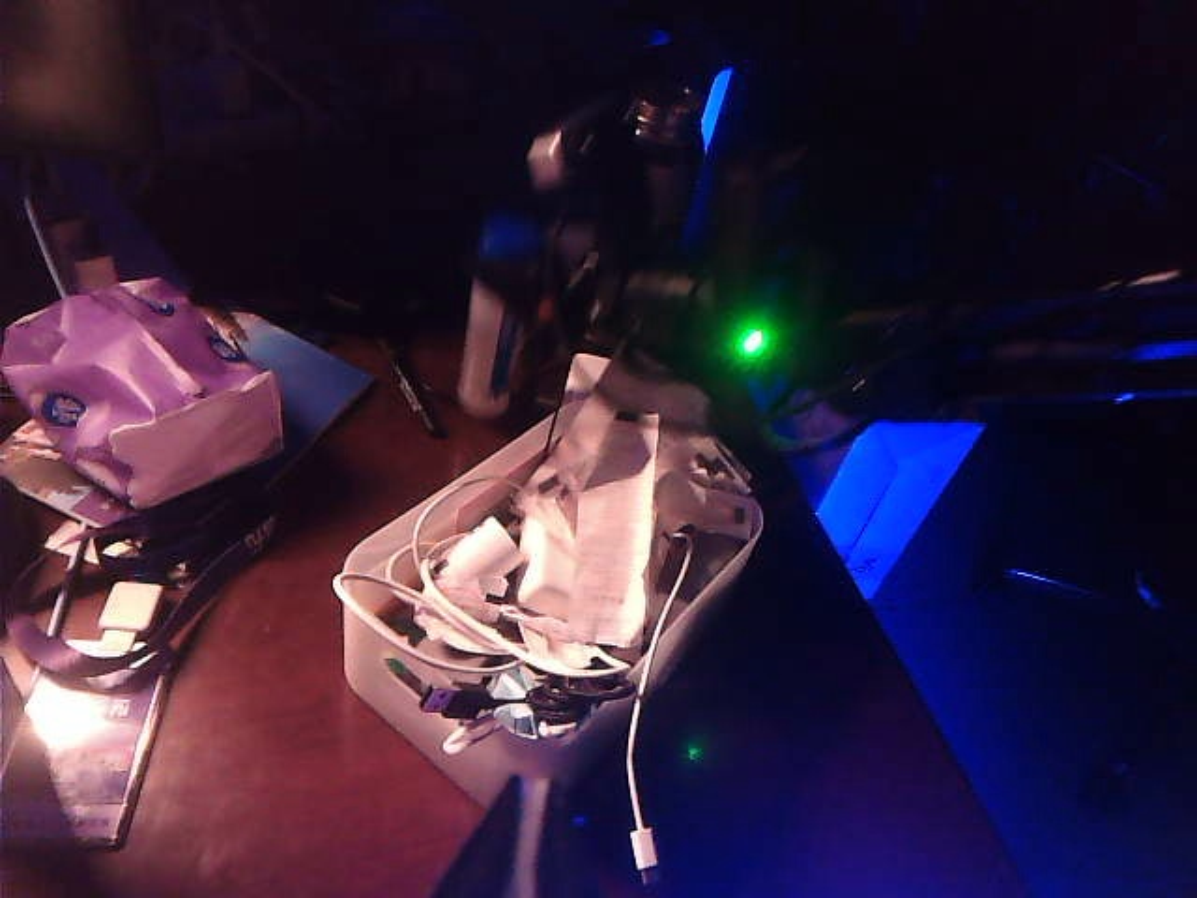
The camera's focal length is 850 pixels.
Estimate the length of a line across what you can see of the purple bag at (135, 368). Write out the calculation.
Real size: about 13.8 cm
Edge pixels: (101, 289), (187, 490)
Apparent size = sqrt((187 - 101)^2 + (490 - 289)^2) = 219 px
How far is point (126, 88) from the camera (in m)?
0.528
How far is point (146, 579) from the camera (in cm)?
48.6
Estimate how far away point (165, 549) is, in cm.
49.8
